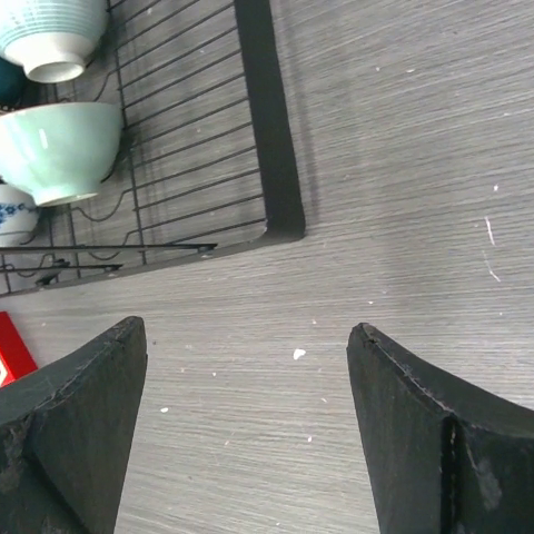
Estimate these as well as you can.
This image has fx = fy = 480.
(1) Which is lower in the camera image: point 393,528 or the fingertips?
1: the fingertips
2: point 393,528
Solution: 2
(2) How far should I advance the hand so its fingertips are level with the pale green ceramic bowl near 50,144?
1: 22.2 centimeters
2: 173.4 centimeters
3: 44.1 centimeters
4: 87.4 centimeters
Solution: 1
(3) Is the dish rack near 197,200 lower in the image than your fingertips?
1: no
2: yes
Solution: 1
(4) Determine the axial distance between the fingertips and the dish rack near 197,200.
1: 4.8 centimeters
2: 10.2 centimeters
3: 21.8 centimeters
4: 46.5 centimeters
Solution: 3
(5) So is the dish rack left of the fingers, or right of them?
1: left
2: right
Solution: 1
